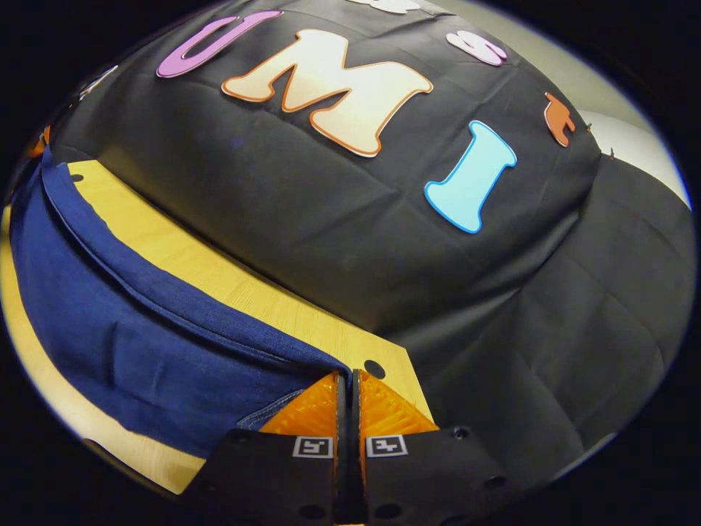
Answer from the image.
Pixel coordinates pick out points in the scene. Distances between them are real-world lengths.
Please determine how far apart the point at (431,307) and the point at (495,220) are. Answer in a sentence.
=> As the crow flies, the point at (431,307) to the point at (495,220) is 0.305 m.
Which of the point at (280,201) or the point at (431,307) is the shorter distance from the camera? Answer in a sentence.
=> Comparing how far the point at (280,201) and the point at (431,307) are from the camera, the nearer is the point at (280,201).
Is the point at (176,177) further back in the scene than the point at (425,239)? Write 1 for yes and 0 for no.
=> 0
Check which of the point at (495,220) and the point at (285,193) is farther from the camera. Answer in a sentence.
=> Between the point at (285,193) and the point at (495,220), the one that lies farther from the camera is the point at (495,220).
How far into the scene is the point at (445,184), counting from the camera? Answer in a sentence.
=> The distance from the camera to the point at (445,184) is 0.411 m.
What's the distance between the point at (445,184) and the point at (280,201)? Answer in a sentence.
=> The distance of the point at (445,184) from the point at (280,201) is about 0.316 m.
